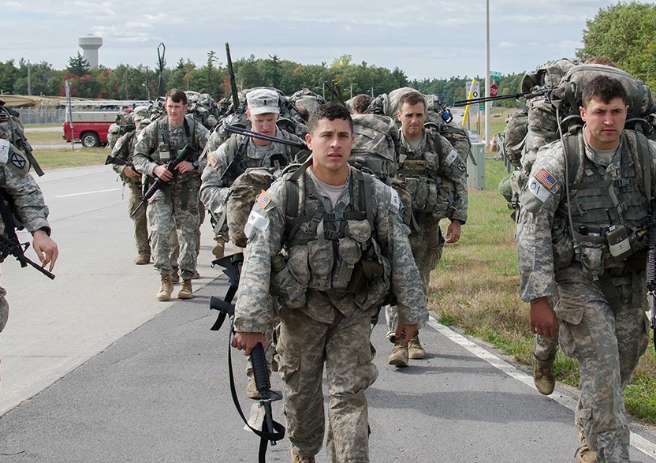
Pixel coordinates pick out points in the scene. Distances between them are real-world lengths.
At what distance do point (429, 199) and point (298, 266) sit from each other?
3250 mm

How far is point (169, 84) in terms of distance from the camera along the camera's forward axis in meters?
44.9

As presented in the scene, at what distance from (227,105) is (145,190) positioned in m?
1.59

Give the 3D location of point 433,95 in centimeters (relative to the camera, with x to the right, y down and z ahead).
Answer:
(92, -119, 859)

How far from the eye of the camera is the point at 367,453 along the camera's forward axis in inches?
181

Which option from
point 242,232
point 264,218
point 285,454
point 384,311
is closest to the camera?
point 264,218

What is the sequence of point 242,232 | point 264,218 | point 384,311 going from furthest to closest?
point 384,311 > point 242,232 > point 264,218

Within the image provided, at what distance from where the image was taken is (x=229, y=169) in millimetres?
7238

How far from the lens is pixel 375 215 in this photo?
15.7 feet

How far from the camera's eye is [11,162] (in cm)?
518

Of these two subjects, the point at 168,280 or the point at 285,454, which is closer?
the point at 285,454

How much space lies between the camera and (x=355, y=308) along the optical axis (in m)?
4.77

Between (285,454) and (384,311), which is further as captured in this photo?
(384,311)

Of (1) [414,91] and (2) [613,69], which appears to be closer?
(2) [613,69]

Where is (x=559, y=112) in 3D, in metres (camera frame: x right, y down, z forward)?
(1.30, -0.67, 5.57)

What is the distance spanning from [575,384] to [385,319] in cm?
267

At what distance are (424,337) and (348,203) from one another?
4174 mm

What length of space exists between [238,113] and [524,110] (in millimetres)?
2276

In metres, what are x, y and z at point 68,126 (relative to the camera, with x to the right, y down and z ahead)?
(-12.57, -5.08, 46.83)

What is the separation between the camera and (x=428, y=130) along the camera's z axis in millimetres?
7936

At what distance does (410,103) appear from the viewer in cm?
756

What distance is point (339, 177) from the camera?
478 centimetres

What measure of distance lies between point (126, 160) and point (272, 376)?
6.45 metres
